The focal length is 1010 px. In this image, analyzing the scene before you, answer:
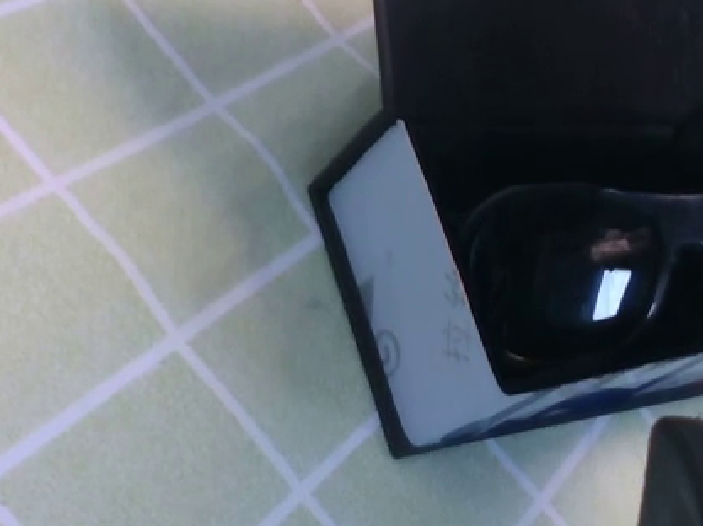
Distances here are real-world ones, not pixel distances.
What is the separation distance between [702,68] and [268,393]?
0.468 feet

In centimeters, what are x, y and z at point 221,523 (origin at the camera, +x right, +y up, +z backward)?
(-2.4, -4.9, -19.0)

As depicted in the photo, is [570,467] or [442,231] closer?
[442,231]

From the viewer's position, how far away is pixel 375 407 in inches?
8.67

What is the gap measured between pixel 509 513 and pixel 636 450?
49mm

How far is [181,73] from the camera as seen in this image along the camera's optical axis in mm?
235

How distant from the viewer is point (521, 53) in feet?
0.76

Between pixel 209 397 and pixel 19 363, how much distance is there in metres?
0.04

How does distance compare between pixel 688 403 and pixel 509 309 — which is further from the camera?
pixel 688 403

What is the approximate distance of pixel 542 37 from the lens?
0.23 meters

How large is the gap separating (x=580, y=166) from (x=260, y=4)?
8.9 cm

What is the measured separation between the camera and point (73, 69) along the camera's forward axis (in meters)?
0.22

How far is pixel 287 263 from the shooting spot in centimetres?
22.5

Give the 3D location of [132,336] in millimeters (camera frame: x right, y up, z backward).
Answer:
(-43, -14, -198)

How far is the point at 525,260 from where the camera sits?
221mm

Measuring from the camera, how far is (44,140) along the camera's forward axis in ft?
0.68
